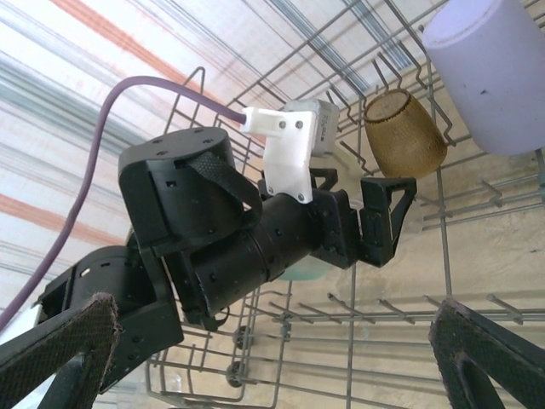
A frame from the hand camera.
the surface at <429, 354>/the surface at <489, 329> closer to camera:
the surface at <489, 329>
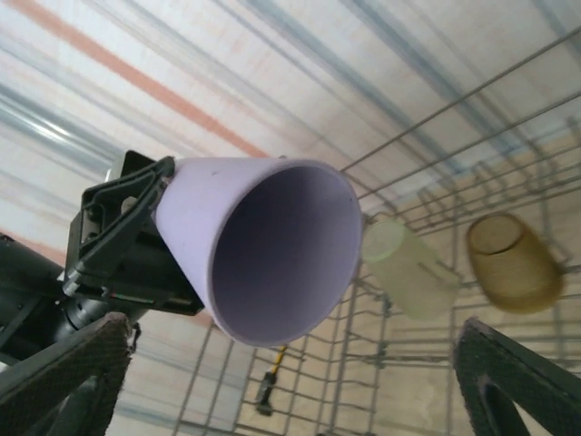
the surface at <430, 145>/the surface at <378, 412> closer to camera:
the surface at <378, 412>
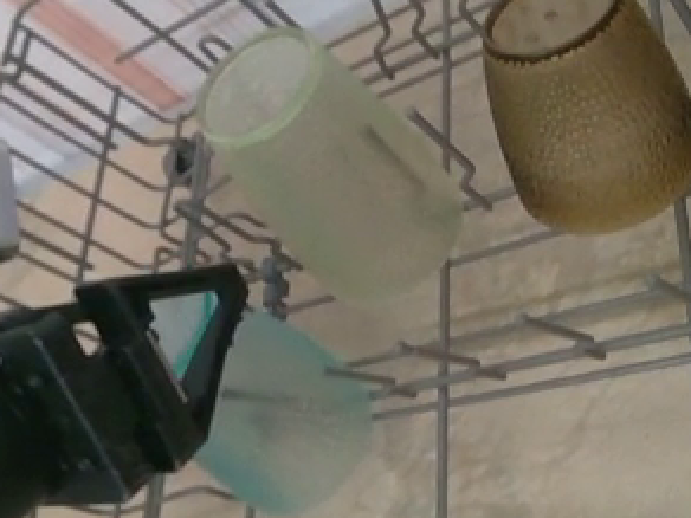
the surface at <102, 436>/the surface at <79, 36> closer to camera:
the surface at <102, 436>
